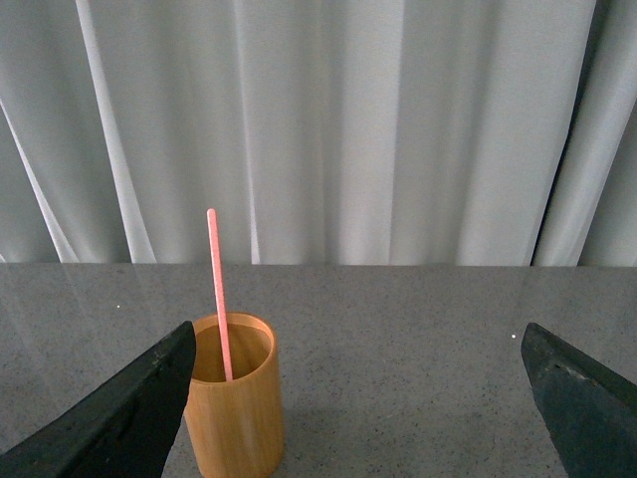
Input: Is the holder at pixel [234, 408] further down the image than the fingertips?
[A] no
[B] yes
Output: [B]
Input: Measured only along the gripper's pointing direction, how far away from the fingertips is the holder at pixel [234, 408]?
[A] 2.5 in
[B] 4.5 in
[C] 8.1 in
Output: [B]
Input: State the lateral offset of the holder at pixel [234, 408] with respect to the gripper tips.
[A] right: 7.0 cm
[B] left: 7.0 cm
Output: [B]
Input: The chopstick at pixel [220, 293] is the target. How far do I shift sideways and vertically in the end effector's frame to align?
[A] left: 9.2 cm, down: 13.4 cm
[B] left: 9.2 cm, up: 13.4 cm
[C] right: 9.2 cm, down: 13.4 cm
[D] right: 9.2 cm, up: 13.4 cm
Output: [A]
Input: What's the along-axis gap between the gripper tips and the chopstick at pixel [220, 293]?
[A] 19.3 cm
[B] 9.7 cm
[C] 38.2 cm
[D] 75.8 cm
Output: [A]
